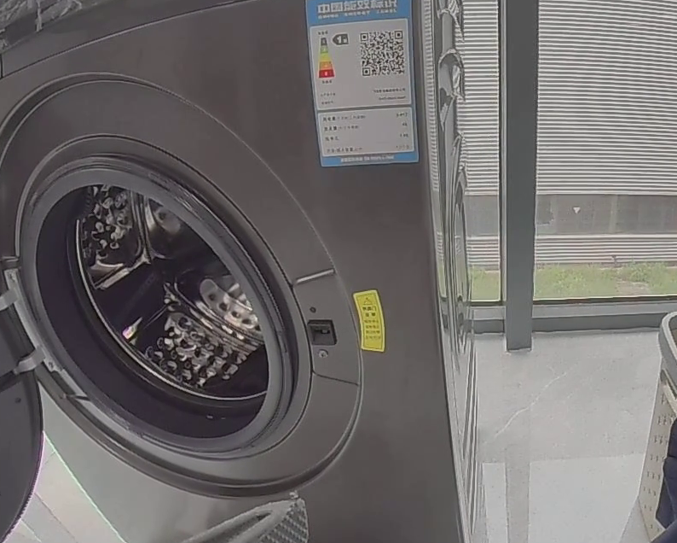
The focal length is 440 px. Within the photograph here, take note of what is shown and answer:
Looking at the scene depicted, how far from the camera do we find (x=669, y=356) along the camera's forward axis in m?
0.414

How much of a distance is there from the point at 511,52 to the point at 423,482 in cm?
77.7

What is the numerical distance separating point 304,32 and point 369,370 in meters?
0.258

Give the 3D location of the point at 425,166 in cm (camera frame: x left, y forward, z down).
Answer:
(-5.5, 28.7, -7.0)

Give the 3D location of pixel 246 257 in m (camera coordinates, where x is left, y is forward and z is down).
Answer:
(0.073, 0.368, -0.011)

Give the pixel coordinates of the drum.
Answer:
(158, 304)

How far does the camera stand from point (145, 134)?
35.1 cm

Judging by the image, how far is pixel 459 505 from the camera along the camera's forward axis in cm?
43.1

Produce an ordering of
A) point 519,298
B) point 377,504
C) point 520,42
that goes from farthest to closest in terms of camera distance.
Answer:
1. point 519,298
2. point 520,42
3. point 377,504

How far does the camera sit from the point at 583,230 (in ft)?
3.329

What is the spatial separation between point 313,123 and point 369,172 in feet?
0.163

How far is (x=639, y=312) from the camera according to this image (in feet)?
3.205

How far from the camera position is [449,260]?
1.181 ft

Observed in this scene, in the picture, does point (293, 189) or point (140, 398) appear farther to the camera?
point (140, 398)

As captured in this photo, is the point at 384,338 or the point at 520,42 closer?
the point at 384,338

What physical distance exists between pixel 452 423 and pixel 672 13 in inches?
41.10

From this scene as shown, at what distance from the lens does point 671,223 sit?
36.48 inches

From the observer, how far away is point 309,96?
0.948ft
